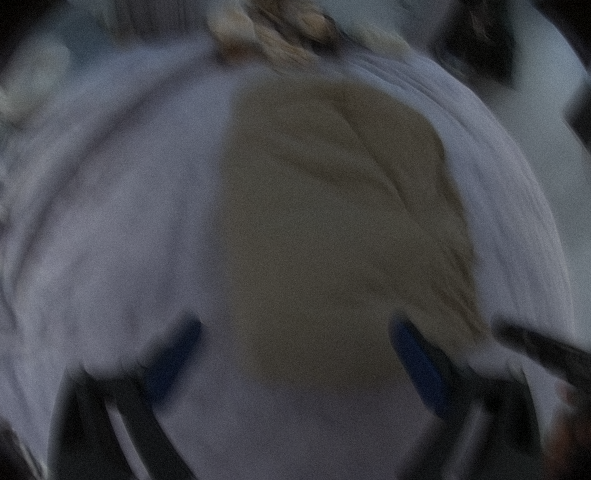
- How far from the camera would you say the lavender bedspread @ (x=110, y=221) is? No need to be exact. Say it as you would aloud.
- Twenty-five centimetres.
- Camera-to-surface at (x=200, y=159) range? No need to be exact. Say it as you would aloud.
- Thirty centimetres.
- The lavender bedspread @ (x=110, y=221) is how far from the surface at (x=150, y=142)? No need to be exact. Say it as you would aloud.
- Sixteen centimetres.
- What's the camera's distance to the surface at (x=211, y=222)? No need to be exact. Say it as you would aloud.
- Twenty-six centimetres.
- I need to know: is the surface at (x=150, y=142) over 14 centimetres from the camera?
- Yep.
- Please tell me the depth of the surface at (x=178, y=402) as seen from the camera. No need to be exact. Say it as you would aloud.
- Fifteen centimetres.
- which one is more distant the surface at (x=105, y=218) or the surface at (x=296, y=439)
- The surface at (x=105, y=218).
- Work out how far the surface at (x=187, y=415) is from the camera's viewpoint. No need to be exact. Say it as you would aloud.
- Fourteen centimetres.
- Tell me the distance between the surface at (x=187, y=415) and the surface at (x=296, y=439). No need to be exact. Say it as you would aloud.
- Nine centimetres.
